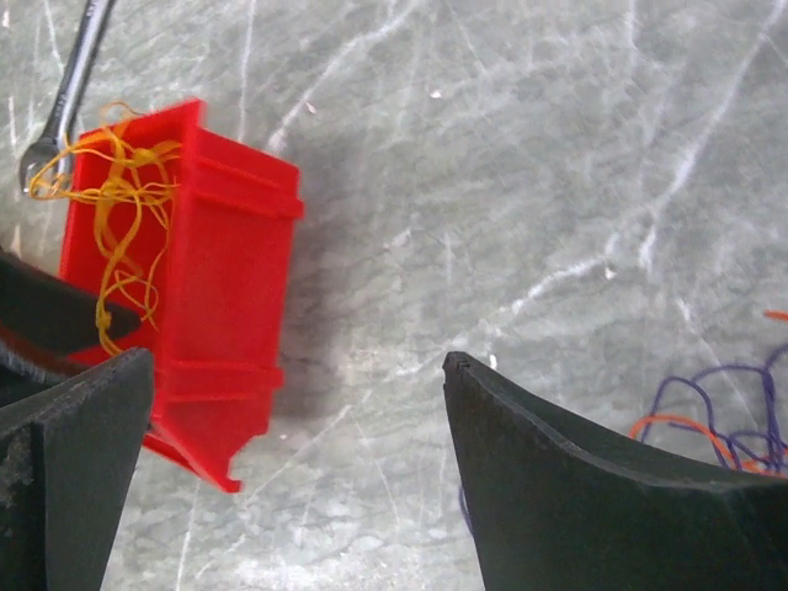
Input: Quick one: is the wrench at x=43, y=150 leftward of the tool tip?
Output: Yep
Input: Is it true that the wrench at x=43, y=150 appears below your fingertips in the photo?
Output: Nope
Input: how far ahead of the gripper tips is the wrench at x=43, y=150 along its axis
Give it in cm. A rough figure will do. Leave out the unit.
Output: 27
